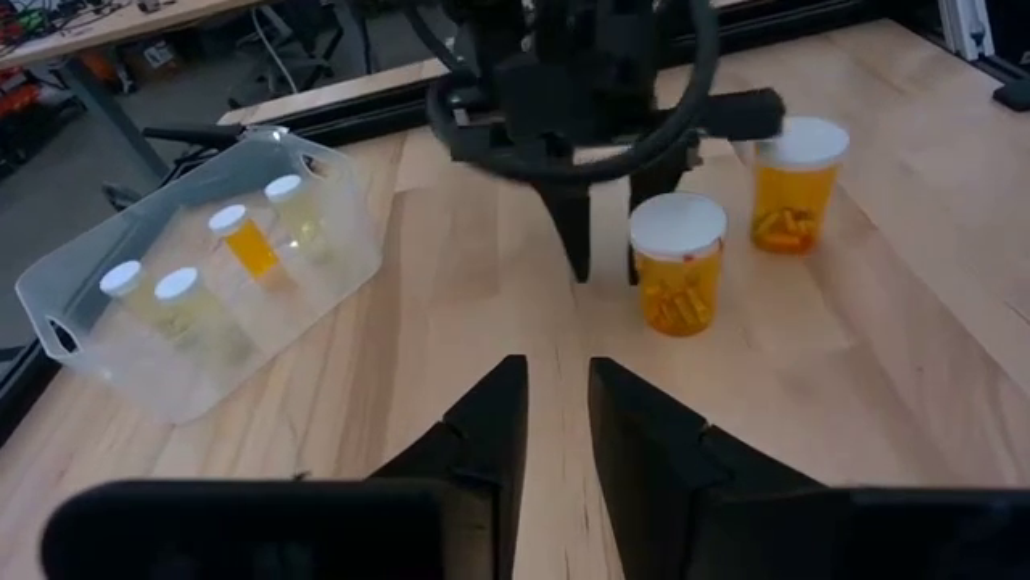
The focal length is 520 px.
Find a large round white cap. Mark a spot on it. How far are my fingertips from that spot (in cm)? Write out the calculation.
Where the fingertips would meet: pixel (566, 386), depth ≈ 11.0 cm
Large round white cap: pixel (181, 282), depth ≈ 31.0 cm
Forward = object depth - fingertip depth = 31.0 - 11.0 = 20.0 cm
Right of the fingertips ≈ -21.2 cm
Down from the fingertips ≈ -2.7 cm
Distance = √(forward² + right² + down²) = √(20.0² + (-21.2)² + (-2.7)²) = 29.3 cm
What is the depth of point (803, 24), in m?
0.499
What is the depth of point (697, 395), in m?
0.262
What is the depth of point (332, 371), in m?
0.328
